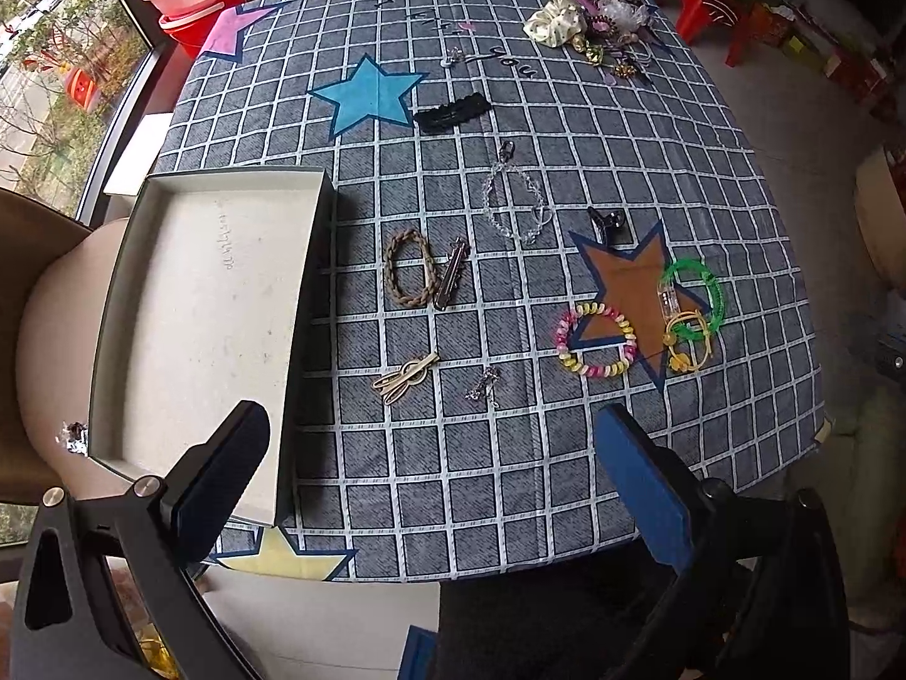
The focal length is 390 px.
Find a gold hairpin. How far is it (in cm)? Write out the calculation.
Location: (405, 370)
Edge pixels: (379, 395), (438, 355)
Apparent size = sqrt((438 - 379)**2 + (395 - 355)**2) = 71 px
Actual size ~ 5.5 cm
Distance from the camera = focal length * actual size / apparent size = 390 * 5.5 / 71 = 30.2 cm
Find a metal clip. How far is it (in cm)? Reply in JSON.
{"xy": [452, 274], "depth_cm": 31.1}
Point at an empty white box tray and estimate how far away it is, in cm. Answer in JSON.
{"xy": [206, 304], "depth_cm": 30.8}
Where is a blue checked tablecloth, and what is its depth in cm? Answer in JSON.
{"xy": [551, 159], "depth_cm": 35.3}
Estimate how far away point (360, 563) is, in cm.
24.8
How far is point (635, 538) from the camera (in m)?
0.25
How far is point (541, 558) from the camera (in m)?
0.25
